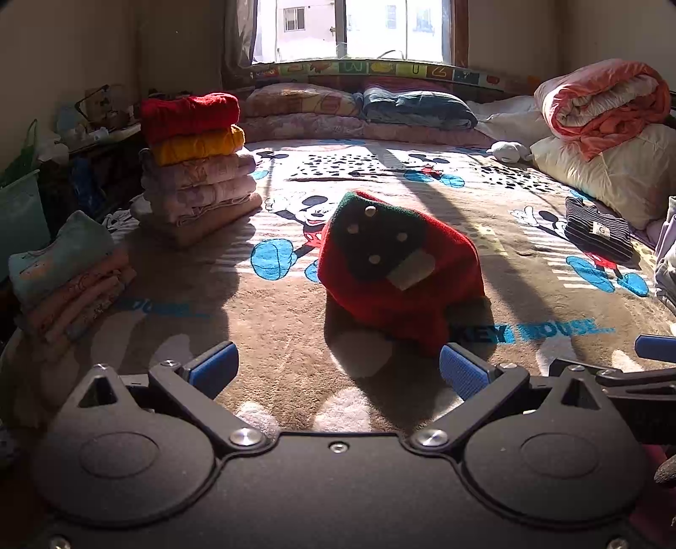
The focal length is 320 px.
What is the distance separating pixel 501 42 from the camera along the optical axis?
4.507ft

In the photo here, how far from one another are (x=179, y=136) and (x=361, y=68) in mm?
1479

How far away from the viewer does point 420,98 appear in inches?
52.23

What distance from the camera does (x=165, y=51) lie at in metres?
1.500

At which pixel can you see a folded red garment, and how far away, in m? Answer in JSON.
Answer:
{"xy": [402, 275], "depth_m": 0.364}

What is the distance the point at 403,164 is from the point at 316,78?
1.038 metres

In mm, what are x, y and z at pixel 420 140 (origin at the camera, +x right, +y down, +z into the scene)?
(367, -605, 1326)

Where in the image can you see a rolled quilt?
(604, 106)

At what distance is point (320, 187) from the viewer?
0.804 metres

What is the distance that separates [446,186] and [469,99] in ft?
3.976

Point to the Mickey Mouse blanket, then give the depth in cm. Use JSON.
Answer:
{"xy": [275, 321], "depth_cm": 39.5}

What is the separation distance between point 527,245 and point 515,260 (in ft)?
0.255

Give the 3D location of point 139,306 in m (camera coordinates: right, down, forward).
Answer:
(-0.308, 0.052, 0.413)

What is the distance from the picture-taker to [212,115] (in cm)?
49.6

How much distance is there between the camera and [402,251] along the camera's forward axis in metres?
0.378

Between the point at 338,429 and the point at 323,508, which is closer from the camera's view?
the point at 323,508

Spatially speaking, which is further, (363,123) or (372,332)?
(363,123)

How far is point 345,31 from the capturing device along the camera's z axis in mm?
1538

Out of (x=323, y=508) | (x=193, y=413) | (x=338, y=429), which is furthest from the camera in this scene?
(x=338, y=429)

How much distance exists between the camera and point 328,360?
0.346 metres
